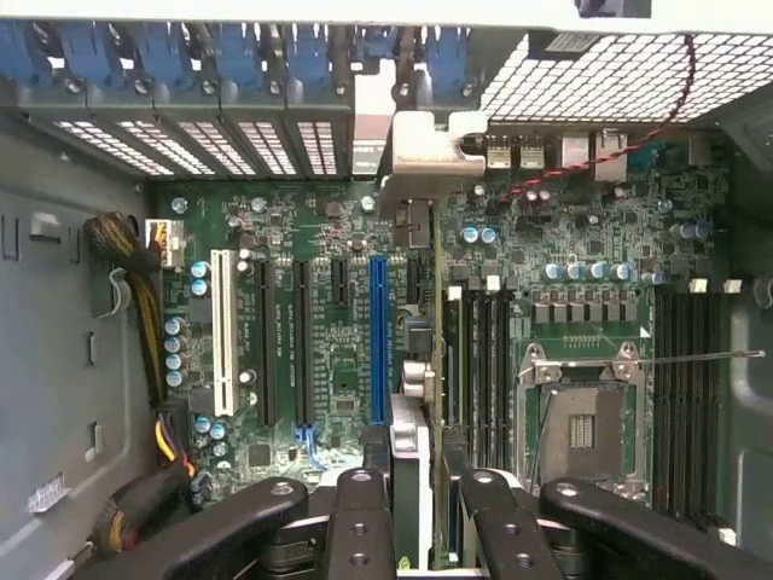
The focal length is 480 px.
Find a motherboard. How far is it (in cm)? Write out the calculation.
Pixel: (298, 295)
Opposite edges: (166, 328), (656, 326)
Apparent size = sqrt((656 - 166)^2 + (328 - 326)^2) = 490 px
True size: about 27.2 cm
Depth = focal length * true size / apparent size = 480 * 27.2 / 490 = 26.6 cm
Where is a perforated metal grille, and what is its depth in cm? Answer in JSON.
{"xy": [626, 79], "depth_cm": 18.0}
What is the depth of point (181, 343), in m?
0.25
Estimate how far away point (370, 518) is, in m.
0.09
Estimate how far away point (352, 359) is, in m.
0.26
